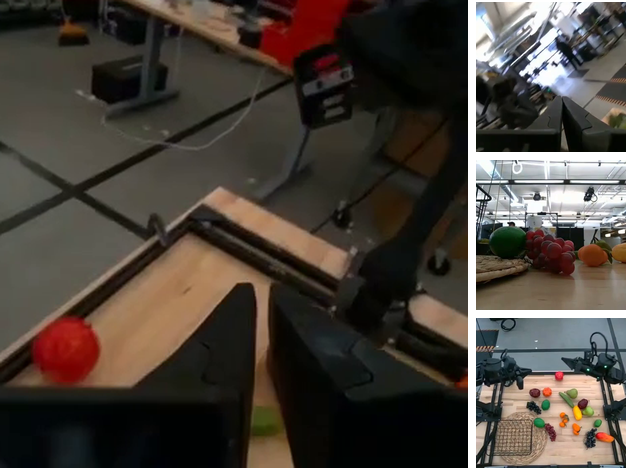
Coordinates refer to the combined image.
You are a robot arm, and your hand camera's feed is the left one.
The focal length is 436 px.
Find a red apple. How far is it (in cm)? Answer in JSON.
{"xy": [64, 347], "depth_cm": 51.9}
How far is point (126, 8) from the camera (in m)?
4.105
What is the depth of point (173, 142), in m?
2.870
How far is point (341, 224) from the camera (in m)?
2.500
